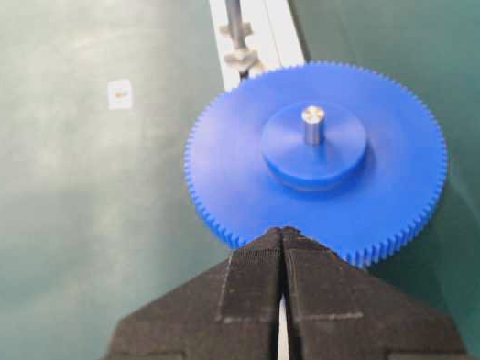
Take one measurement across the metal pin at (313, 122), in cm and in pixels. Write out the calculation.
True span ≈ 2.0 cm
Edge pixels: (313, 106), (313, 146)
Apparent span = 146 - 106 = 40 px
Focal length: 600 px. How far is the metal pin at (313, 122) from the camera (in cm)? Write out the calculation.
Depth = focal length × true span / apparent span = 600 × 2.0 / 40 = 30.0 cm
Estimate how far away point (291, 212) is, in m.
0.30
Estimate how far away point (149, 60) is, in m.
0.46
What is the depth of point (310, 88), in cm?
35.5
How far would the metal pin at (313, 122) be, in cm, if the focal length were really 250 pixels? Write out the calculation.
Depth = focal length × true span / apparent span = 250 × 2.0 / 40 = 12.5 cm
